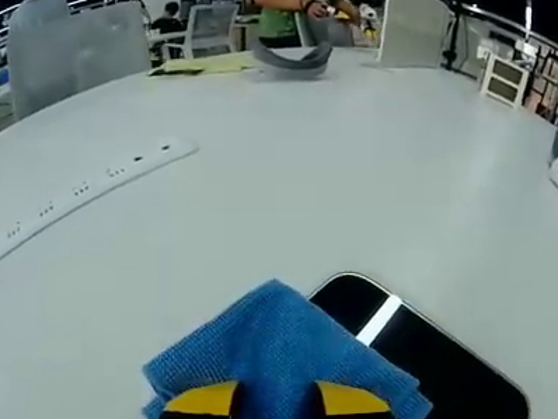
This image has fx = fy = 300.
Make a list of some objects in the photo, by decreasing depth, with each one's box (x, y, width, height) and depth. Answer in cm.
- gray office chair: [164, 4, 74, 55], 198.1 cm
- gray office chair: [294, 13, 61, 35], 109.6 cm
- yellow paper: [163, 52, 92, 21], 69.7 cm
- gray office chair: [72, 1, 79, 90], 63.3 cm
- gray curved object: [251, 41, 83, 37], 52.5 cm

